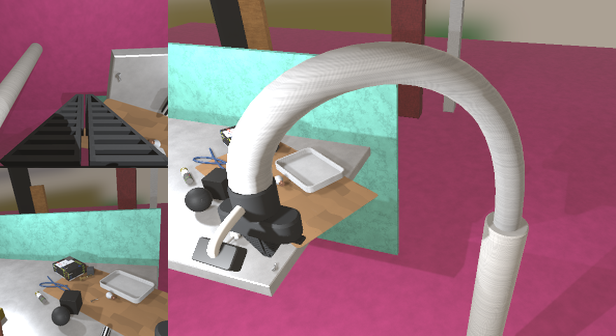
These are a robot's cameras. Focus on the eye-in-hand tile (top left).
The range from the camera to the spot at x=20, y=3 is 29.8 in.
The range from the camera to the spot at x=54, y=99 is 50.2 in.
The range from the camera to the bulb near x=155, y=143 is 15.0 in.
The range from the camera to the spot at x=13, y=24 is 32.7 in.
